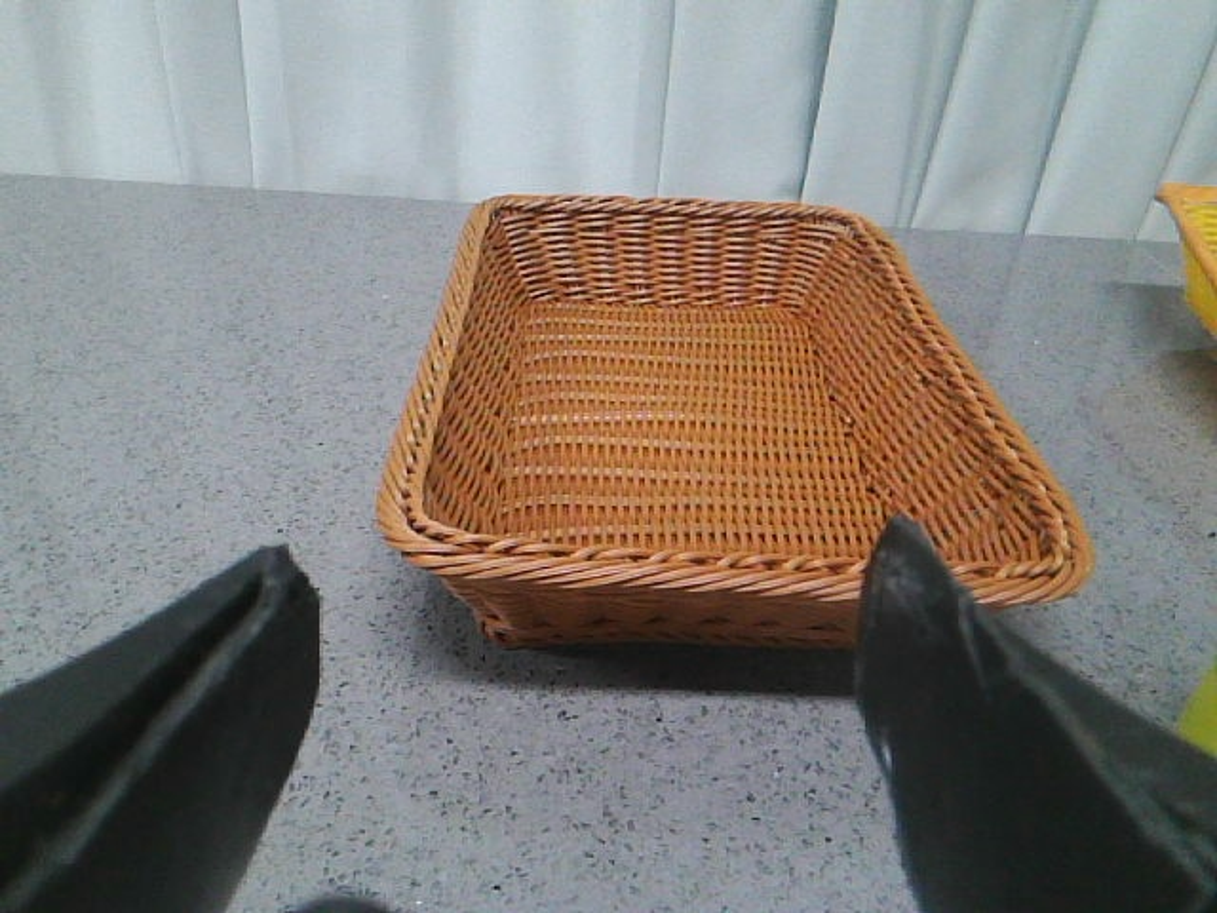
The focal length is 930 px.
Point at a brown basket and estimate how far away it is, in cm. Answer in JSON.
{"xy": [677, 404], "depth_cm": 48.0}
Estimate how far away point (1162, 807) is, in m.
0.066
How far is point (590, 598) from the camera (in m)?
0.307
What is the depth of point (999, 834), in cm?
8.2
